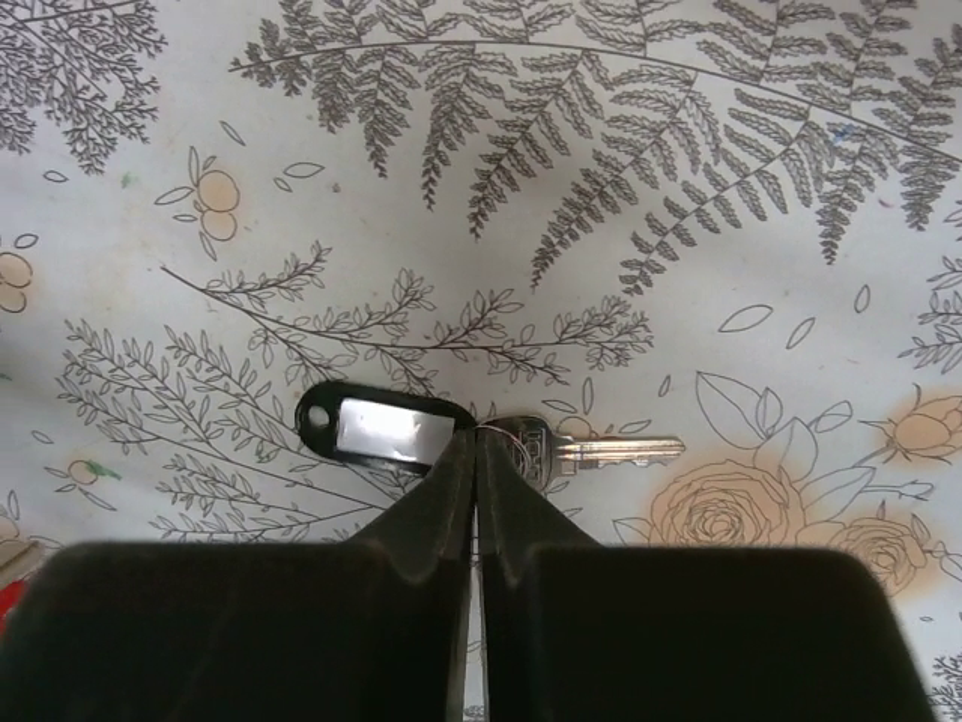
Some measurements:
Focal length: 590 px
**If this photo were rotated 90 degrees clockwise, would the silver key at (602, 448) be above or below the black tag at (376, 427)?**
Below

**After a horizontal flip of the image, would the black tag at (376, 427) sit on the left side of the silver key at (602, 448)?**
No

